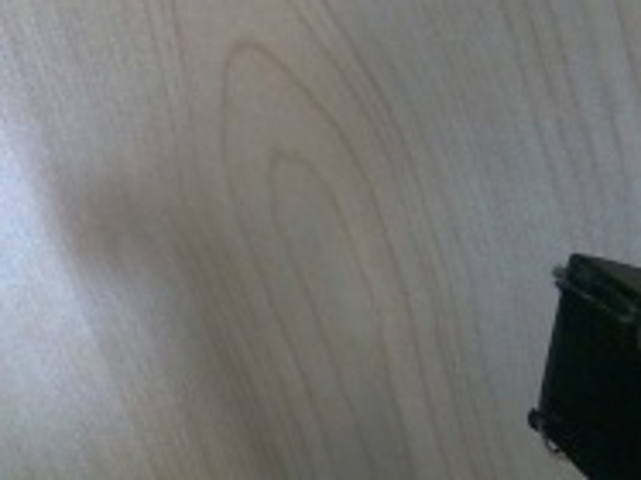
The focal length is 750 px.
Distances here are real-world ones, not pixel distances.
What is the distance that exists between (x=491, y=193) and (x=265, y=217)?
0.04 m

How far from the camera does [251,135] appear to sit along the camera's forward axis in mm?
141

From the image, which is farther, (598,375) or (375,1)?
(375,1)

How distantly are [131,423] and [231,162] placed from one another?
5.6 cm

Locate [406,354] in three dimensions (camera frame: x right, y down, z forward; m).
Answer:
(0.016, 0.023, 0.152)

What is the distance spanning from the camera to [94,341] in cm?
14.2

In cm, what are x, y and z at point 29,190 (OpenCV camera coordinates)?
(-5.6, -1.0, 13.6)

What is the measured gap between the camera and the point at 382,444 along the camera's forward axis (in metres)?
0.15

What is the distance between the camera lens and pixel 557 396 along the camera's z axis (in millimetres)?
104

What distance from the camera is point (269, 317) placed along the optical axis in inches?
5.78

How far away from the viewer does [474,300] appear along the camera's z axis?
15.3 centimetres

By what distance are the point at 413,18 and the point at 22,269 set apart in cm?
8.7

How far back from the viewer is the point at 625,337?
90mm

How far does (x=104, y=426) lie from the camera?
0.475 ft

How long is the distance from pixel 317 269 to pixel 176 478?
0.05 metres

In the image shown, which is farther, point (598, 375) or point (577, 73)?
point (577, 73)

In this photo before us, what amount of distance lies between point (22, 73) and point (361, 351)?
8.5 centimetres

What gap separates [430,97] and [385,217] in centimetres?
2.4

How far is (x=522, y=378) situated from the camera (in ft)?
0.52

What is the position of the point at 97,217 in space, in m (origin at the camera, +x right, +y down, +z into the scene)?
(-0.043, -0.004, 0.139)
